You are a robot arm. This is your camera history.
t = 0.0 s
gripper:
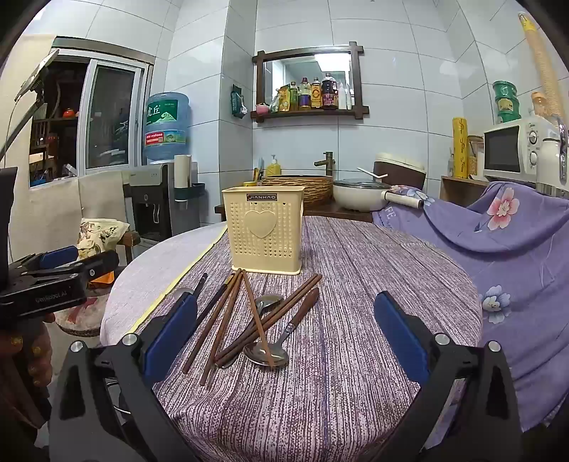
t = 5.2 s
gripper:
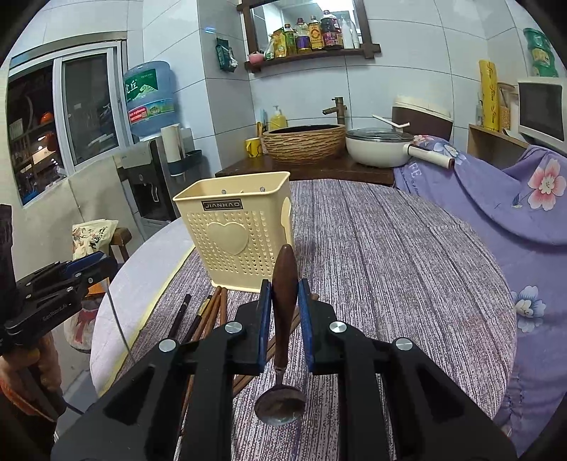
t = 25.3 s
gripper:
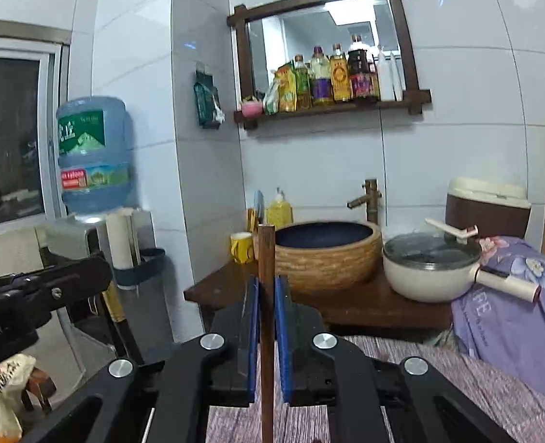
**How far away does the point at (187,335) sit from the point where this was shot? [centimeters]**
105.0 centimetres

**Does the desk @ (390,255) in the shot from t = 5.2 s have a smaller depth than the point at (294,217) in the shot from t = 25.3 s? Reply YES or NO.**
YES

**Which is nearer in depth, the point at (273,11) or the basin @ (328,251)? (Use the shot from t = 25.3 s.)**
The basin @ (328,251)

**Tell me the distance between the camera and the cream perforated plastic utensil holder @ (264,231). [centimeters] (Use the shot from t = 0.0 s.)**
37.7 centimetres

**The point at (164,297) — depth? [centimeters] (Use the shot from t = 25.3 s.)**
105.1 centimetres

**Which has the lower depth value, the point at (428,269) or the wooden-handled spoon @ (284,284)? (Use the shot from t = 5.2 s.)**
The wooden-handled spoon @ (284,284)

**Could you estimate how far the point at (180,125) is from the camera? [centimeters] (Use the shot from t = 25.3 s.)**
89.0 centimetres

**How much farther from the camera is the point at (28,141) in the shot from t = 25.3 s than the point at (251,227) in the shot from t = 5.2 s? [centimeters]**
59.8 centimetres

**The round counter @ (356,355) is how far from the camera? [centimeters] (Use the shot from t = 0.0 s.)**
20.0 centimetres

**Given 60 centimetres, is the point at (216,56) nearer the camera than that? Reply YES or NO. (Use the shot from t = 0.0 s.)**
NO

